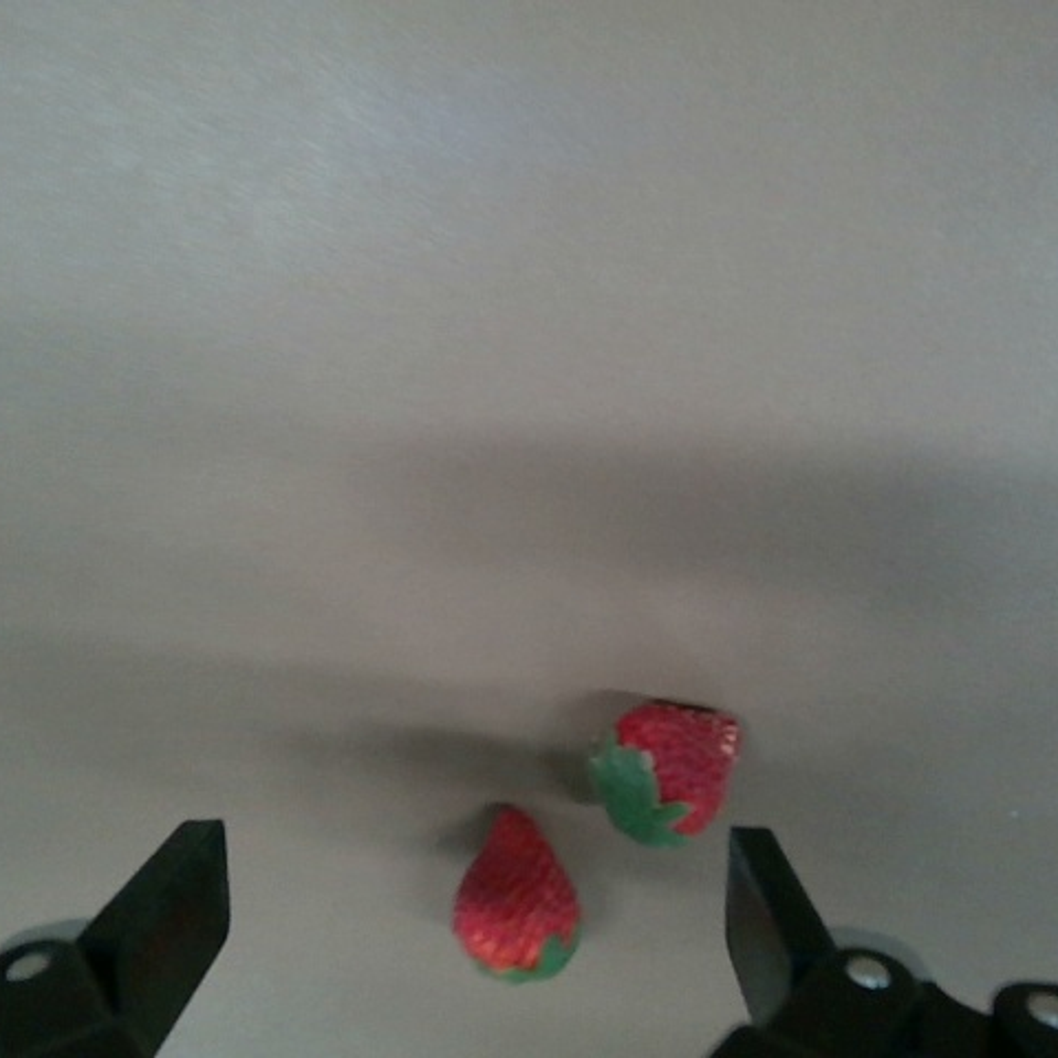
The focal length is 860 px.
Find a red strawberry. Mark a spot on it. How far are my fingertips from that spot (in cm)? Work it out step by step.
Where the fingertips would meet: pixel (485, 843), depth ≈ 16.4 cm
Red strawberry: pixel (519, 904), depth ≈ 19.4 cm
Forward = object depth − fingertip depth = 19.4 − 16.4 = 3.0 cm
Right of the fingertips ≈ 0.6 cm
Down from the fingertips ≈ 2.5 cm
Straight-line distance = √(forward² + right² + down²) = √(3.0² + 0.6² + 2.5²) = 4.0 cm
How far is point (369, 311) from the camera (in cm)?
18.9
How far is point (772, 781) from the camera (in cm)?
21.2
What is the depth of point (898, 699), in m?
0.206
